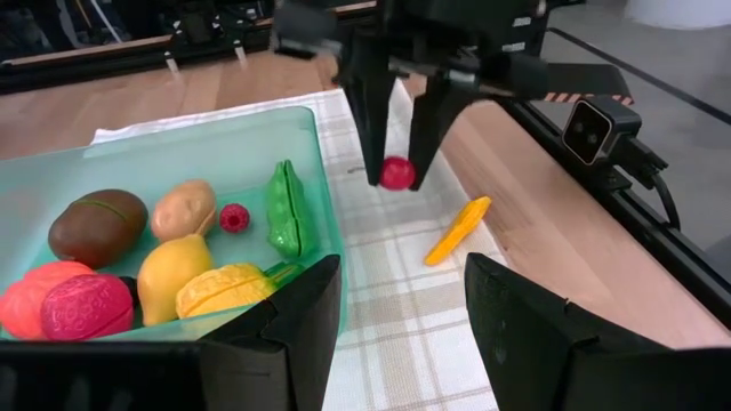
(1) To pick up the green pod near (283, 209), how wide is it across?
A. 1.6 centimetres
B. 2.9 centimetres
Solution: B. 2.9 centimetres
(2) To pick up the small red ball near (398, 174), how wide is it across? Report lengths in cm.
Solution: 2.4 centimetres.
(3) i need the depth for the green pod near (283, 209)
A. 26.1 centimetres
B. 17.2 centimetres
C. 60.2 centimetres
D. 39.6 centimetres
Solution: A. 26.1 centimetres
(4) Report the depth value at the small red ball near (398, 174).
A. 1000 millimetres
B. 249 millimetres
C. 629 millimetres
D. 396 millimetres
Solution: B. 249 millimetres
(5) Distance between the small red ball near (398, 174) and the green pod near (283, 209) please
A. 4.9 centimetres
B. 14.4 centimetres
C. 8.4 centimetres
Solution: C. 8.4 centimetres
